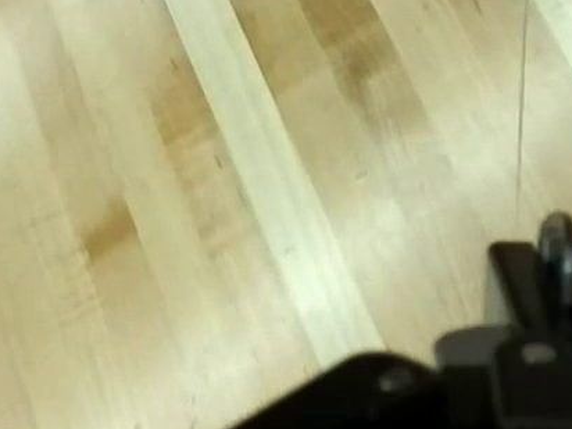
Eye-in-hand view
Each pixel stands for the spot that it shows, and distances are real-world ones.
For the log: distance between point (x=275, y=72) and point (x=460, y=414)? Answer: 11.5 inches
For the log: distance between point (x=456, y=296) and point (x=256, y=203)? Answer: 3.5 inches
For the log: distance between point (x=61, y=24) and point (x=433, y=375)? Answer: 14.6 inches
In this image, which is closer: point (x=61, y=24) or point (x=404, y=206)? Answer: point (x=404, y=206)
Check whether the distance from the camera to point (x=433, y=375) is below 2 inches. Answer: no
what depth is point (x=275, y=72) at Answer: 15.8 inches
how far away is point (x=460, y=414) from the camera in this shot Answer: 4.8 inches
